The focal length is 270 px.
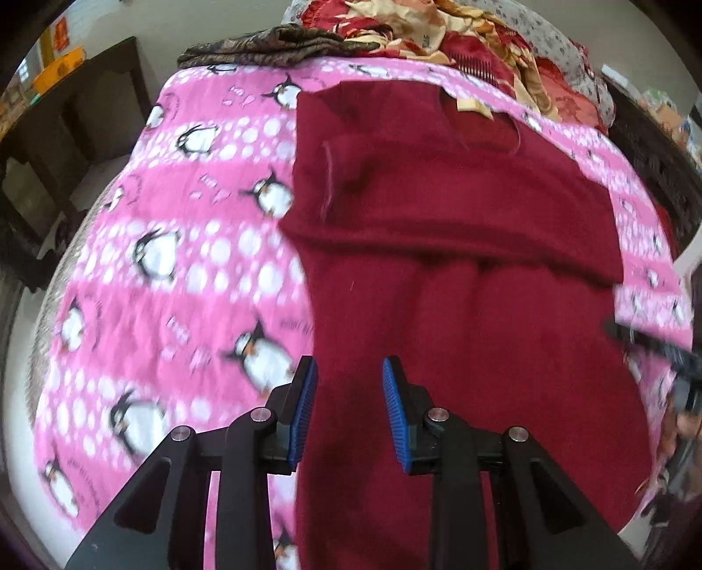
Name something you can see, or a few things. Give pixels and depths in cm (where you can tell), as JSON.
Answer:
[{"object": "striped brown cloth", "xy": [267, 46]}, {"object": "pink penguin-print blanket", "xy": [175, 244], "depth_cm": 18.6}, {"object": "red-and-gold floral cover", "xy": [438, 26]}, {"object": "pale neck label", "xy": [471, 105], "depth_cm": 23.8}]

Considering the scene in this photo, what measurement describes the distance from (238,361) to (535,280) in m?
0.23

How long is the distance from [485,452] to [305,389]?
6.6 cm

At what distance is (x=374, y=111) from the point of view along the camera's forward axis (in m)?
0.23

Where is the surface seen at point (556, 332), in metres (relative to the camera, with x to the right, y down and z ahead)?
(0.163, 0.030, 0.168)

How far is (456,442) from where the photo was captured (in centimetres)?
6.4

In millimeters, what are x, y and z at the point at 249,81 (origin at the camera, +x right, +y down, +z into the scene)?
(-121, -253, 230)

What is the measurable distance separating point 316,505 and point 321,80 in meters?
0.38

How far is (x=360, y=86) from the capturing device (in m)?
0.22

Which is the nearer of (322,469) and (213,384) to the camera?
(322,469)

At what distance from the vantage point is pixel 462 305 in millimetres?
177

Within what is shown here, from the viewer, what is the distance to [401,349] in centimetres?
16.5

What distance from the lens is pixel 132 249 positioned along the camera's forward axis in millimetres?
177

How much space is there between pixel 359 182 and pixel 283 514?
24.0 cm

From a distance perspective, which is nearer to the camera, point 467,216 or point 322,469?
point 322,469

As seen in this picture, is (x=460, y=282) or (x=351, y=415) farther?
(x=460, y=282)

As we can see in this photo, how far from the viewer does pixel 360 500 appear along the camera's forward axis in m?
0.12

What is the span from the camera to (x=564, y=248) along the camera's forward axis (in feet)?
0.63
